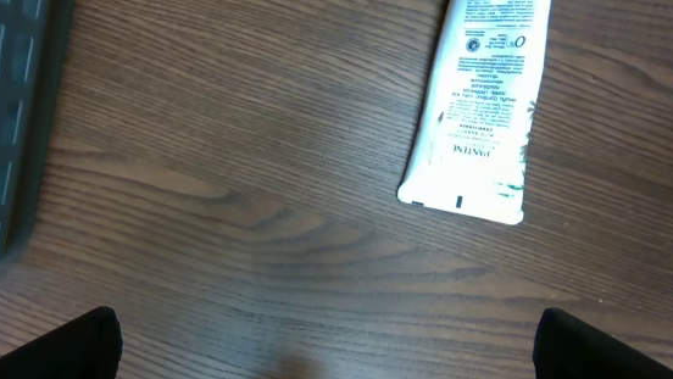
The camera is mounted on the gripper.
**Tell me the distance between the camera and the point at (630,151). Use a full sentence.**
The picture puts the point at (630,151) at a depth of 27.1cm.

**Give me the range from the camera to the point at (211,16). Tell me briefly.**
The camera is separated from the point at (211,16) by 26.1cm.

**Is the point at (161,84) in excess of 60cm from the lens? Return a boolean.**
false

**Using depth, how far is the point at (300,112) from the point at (602,288)? Use a full sentence.**
The distance separating the point at (300,112) and the point at (602,288) is roughly 23.9cm.

**Guess how far the point at (300,112) is from the lens. Tell me briefly.**
The scene depth at the point at (300,112) is 26.6cm.

**does the point at (24,162) exceed 60cm in distance from the camera
Return a boolean.**
false

**Give the depth of the point at (457,371) relative to the camera. Use a full sentence.**
The camera sees the point at (457,371) at a depth of 27.9cm.

**how far away is the point at (602,288) from the camera in this shot
Tell me briefly.**
The point at (602,288) is at a depth of 27.6cm.

